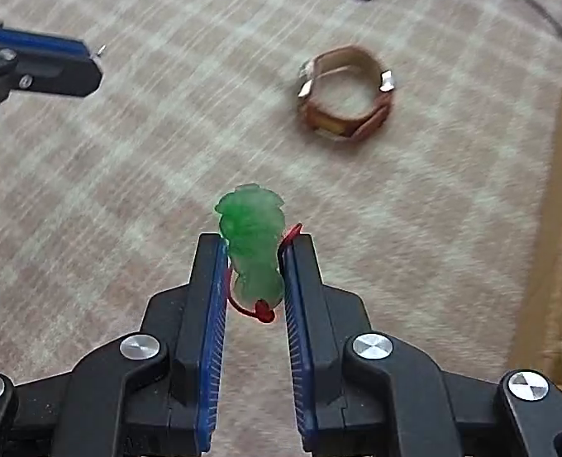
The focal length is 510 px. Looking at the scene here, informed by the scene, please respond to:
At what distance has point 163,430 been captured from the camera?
0.228ft

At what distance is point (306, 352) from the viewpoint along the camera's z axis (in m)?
0.083

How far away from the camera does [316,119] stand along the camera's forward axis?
0.921ft

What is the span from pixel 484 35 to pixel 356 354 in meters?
0.319

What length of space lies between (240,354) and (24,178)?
0.165m

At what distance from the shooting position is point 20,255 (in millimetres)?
254

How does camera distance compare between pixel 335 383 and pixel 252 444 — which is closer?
pixel 335 383

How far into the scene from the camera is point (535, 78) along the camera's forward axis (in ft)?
1.006

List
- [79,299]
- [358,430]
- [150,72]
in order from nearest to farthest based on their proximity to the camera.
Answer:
[358,430]
[79,299]
[150,72]

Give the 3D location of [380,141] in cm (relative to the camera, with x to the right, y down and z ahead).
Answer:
(5.7, -4.9, 28.5)

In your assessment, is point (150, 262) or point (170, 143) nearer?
point (150, 262)

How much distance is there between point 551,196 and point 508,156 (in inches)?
1.86

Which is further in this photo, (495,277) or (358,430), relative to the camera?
(495,277)

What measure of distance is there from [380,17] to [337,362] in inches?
12.14

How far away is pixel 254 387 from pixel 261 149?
0.428ft

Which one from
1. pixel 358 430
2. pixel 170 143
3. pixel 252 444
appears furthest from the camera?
pixel 170 143

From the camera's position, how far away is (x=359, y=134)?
10.92 inches

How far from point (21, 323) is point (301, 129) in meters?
0.190

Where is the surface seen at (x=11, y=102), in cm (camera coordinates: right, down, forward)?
(-18.2, -7.8, 30.2)

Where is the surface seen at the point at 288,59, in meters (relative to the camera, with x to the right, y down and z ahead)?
(0.005, -0.108, 0.314)

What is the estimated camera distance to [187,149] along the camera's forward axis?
0.284 m

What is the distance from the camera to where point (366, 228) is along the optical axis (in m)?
0.261

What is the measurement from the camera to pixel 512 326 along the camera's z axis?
0.234m
